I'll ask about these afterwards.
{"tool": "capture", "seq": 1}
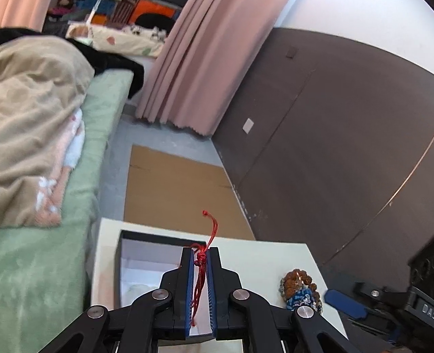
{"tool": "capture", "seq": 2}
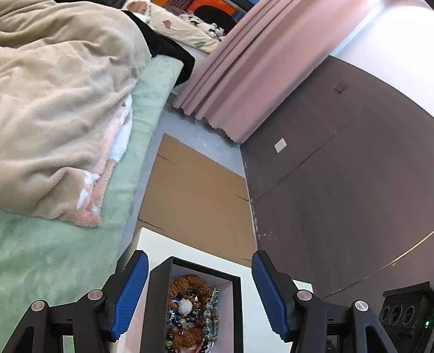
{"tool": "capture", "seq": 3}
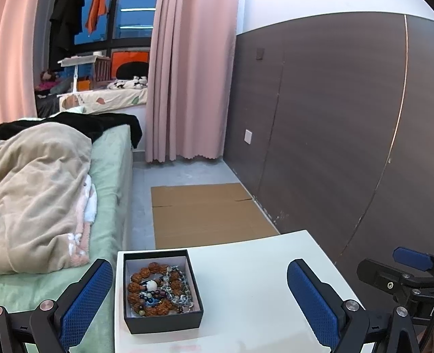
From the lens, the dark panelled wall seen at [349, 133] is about 69.1 cm away.
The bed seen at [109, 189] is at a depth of 57.0 cm.
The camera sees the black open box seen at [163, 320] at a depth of 21.2 cm.
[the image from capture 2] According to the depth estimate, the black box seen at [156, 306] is 17.8 cm from the camera.
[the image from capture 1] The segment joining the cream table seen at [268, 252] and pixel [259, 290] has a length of 9.6 cm.
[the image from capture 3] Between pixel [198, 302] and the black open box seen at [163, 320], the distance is 5.5 cm.
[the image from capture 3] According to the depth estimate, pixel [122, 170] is 76.8 cm from the camera.
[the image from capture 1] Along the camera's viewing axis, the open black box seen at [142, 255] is 22.9 cm out.
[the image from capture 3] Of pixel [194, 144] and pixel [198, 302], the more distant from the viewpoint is pixel [194, 144].
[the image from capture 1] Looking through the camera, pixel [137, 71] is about 106.2 cm away.
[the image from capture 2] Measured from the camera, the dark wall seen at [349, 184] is 84.1 cm away.
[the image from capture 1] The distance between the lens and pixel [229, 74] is 146.4 cm.
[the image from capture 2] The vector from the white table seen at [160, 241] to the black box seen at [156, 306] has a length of 10.9 cm.
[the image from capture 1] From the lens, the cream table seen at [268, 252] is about 37.6 cm away.
